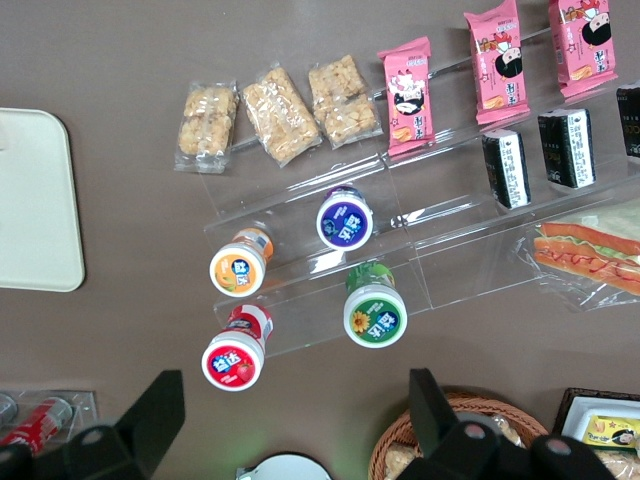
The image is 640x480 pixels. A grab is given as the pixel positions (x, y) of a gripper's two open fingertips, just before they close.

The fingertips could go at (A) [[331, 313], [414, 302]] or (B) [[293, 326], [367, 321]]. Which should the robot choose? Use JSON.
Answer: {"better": "A", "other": "finger_hits_object"}

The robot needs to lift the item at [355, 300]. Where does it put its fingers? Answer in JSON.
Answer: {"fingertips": [[332, 311], [413, 298]]}

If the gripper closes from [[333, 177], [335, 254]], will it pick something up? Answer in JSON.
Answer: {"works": false, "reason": "blocked"}

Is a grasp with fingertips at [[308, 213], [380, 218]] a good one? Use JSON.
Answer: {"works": true}

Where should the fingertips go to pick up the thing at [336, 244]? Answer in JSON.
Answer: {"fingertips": [[308, 218], [380, 216]]}

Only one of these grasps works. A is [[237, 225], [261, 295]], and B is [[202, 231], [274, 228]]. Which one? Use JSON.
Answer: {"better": "A", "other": "slips"}

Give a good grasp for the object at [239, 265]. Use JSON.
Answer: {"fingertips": [[215, 241], [272, 282]]}

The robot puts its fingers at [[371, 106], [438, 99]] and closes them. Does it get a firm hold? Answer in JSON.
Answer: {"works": true}

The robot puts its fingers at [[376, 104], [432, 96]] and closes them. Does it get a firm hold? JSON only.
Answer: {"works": true}

